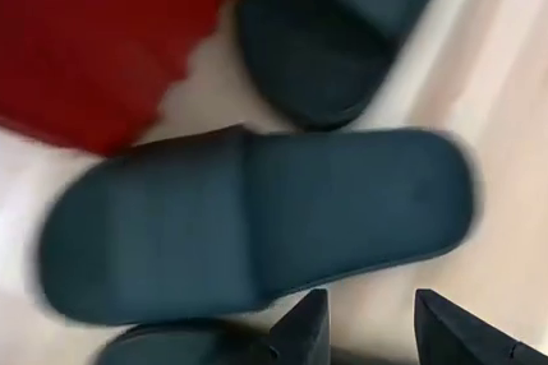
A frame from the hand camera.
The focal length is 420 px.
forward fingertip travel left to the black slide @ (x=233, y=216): 3.3 inches
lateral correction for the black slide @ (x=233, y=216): left
